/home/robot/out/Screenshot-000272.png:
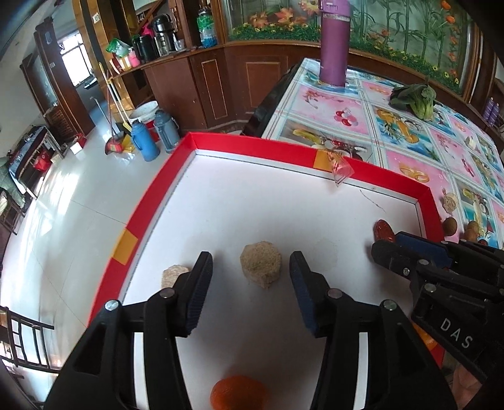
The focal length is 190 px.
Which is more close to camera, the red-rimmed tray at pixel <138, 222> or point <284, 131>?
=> The red-rimmed tray at pixel <138, 222>.
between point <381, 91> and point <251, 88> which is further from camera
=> Point <251, 88>.
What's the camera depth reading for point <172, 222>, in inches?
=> Around 6.2 in.
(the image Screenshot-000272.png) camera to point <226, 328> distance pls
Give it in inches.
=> Around 4.3 in.
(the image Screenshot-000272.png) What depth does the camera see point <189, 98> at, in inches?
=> Around 47.1 in.
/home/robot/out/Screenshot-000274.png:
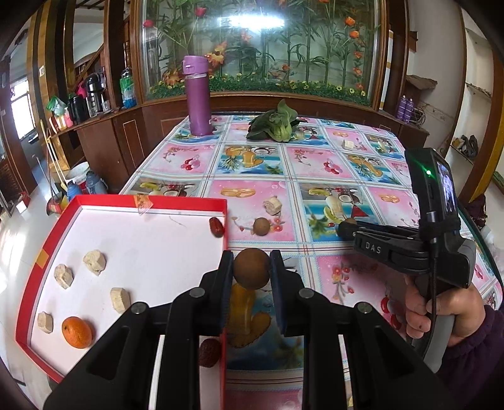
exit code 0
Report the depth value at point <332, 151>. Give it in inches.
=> Around 17.4 in.
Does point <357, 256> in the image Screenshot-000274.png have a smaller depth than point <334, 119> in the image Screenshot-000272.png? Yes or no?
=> Yes.
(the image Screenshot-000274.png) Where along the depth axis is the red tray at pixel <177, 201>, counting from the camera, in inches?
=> Around 9.7 in.
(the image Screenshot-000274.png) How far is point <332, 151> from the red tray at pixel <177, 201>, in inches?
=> Around 15.3 in.
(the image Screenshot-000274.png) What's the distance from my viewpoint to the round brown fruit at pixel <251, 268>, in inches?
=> Around 4.2 in.
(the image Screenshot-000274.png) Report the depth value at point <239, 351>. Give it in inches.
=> Around 5.5 in.
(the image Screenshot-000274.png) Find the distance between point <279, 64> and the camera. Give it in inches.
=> Around 41.9 in.
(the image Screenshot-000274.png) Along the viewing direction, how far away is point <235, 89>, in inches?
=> Around 45.6 in.
